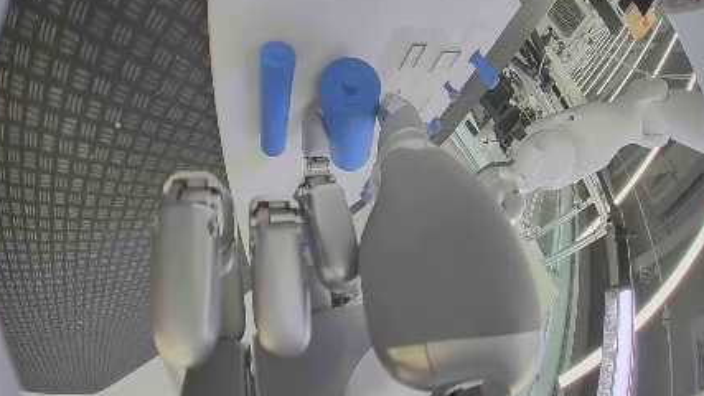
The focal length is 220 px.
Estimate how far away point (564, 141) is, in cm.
29.2
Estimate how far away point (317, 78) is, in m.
0.12
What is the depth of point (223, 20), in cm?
6.2
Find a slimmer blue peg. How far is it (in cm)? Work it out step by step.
Pixel: (276, 96)
Endpoints: (268, 155), (279, 42)
Size in the image = sqrt((279 - 268)^2 + (155 - 42)^2) = 114 px
True size: about 4.8 cm
Depth = focal length * true size / size in the image = 220 * 4.8 / 114 = 9.3 cm
